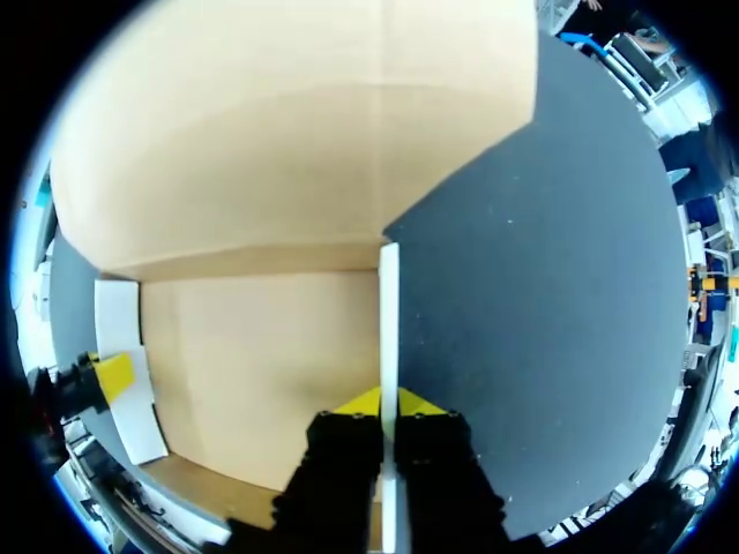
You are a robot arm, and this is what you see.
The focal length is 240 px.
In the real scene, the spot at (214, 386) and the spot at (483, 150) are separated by 20.6 centimeters, point to point.
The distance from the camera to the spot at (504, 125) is 11.8 centimeters.
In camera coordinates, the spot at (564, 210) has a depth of 11.8 centimeters.
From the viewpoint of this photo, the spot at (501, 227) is 11.6 centimeters away.
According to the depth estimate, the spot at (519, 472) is 11.4 centimeters from the camera.
